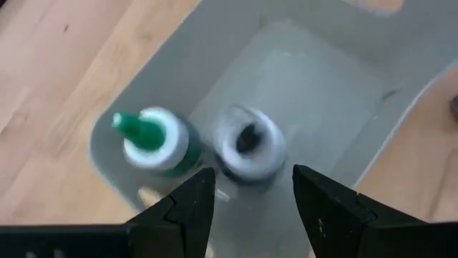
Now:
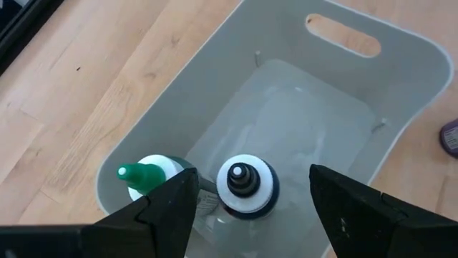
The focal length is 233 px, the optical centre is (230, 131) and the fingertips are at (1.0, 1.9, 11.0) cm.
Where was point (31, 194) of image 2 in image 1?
[22, 160]
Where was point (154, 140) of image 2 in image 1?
[154, 96]
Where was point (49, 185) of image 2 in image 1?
[40, 152]
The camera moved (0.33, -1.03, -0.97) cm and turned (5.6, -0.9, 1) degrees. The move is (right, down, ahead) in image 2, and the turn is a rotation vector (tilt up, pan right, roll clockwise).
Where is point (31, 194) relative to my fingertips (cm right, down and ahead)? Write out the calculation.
Match in image 1: (22, 160)
Lens distortion: small
With the camera's turn undone = (22, 160) rotated by (-5.6, 0.9, -1) degrees = (26, 187)
Disparity in y = 187 − 194 = -7 px, too small to triangulate
Depth by eye ≈ 23.4 cm
Right of the camera ≈ -20.3 cm
Down from the camera ≈ 6.4 cm
From the fingertips = (right, down, depth) − fingertips = (-20.3, 6.4, 23.4) − (1.0, 1.9, 11.0) = (-21.3, 4.5, 12.4) cm
Between the fingers? no
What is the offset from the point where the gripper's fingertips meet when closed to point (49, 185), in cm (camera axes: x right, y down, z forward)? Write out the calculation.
Match in image 1: (40, 152)
Lens distortion: small
With the camera's turn undone = (40, 152) rotated by (-5.6, 0.9, -1) degrees = (44, 178)
Disparity in y = 178 − 185 = -7 px, too small to triangulate
Depth by eye ≈ 23.4 cm
Right of the camera ≈ -18.6 cm
Down from the camera ≈ 5.6 cm
From the fingertips = (right, down, depth) − fingertips = (-18.6, 5.6, 23.4) − (1.0, 1.9, 11.0) = (-19.6, 3.7, 12.4) cm
Between the fingers? no
